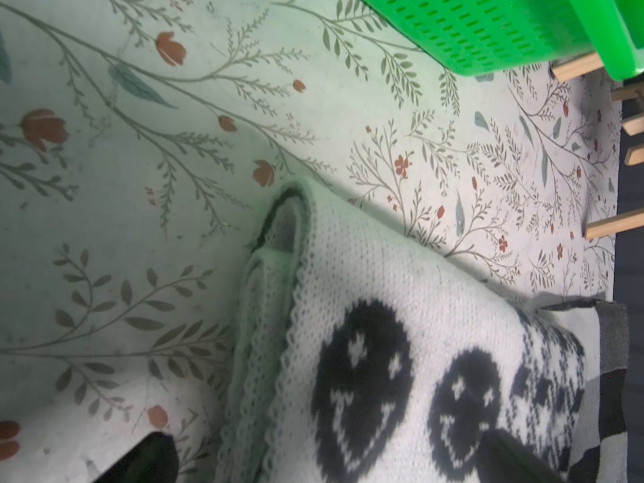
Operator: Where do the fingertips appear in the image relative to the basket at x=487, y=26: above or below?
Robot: Below.
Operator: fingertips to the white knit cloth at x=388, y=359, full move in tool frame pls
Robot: 2.5 cm to the right, 0.1 cm up and 3.3 cm forward.
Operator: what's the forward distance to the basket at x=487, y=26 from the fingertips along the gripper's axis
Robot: 14.1 cm.
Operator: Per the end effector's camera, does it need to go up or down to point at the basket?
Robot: Up.
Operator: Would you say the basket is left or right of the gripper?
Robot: Right.
